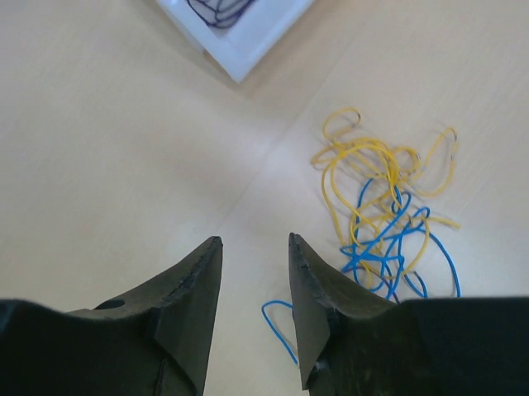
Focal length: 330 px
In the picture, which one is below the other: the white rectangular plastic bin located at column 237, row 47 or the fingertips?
the fingertips
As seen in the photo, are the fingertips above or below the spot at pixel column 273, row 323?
above
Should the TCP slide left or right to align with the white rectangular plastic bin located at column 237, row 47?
left
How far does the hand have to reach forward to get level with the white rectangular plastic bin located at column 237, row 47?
14.4 centimetres
